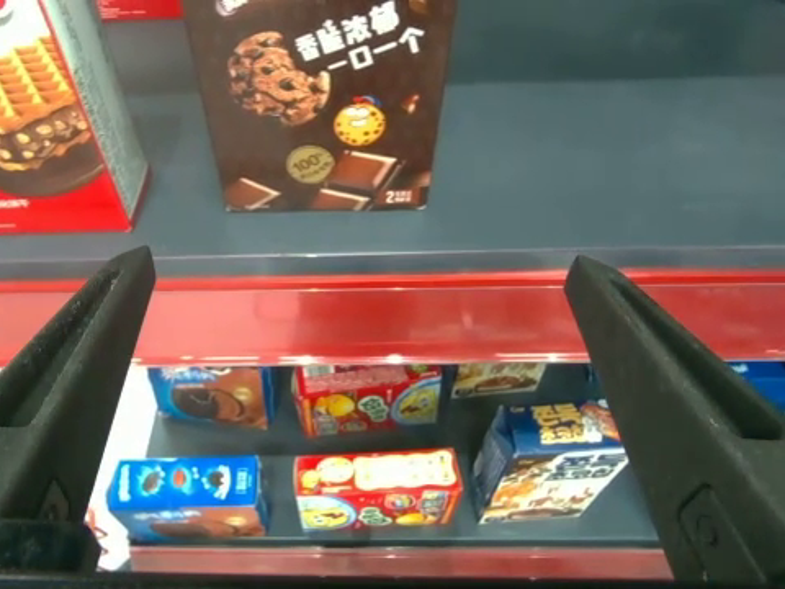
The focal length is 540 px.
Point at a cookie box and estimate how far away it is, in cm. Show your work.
Location: (376, 490)
Endpoints: (296, 494), (461, 485)
Apparent size = √((461 − 296)² + (494 − 485)²) = 165 px
True size ≈ 14.9 cm
Depth = focal length × true size / apparent size = 540 × 14.9 / 165 = 48.8 cm
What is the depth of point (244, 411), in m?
0.60
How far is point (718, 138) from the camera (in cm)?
26.3
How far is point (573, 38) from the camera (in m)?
0.33
